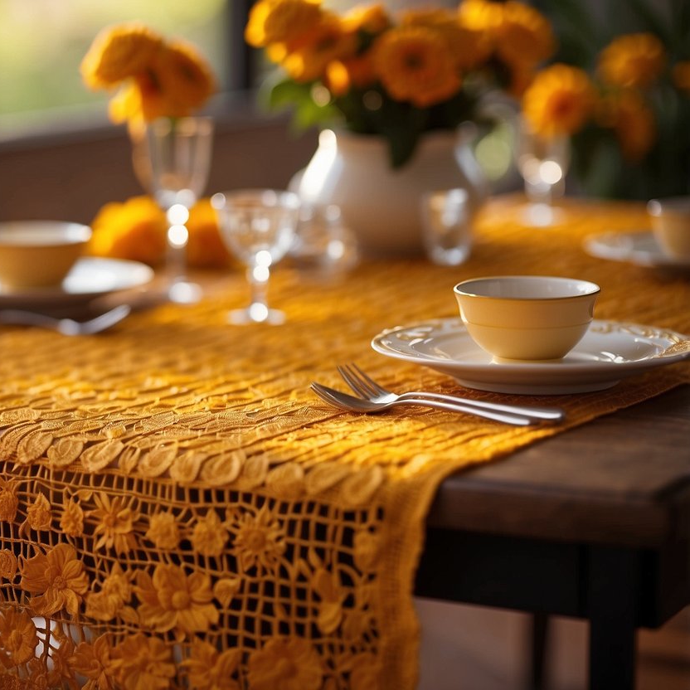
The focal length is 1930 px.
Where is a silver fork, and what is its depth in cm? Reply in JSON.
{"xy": [389, 396], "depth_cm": 130.1}
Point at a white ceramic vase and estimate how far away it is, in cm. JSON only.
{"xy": [387, 186], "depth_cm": 188.3}
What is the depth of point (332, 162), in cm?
190.5
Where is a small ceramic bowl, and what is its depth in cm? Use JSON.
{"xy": [526, 314], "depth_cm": 129.4}
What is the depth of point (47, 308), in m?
1.619
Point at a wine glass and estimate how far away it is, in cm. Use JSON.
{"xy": [176, 186], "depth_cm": 176.7}
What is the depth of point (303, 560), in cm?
117.0
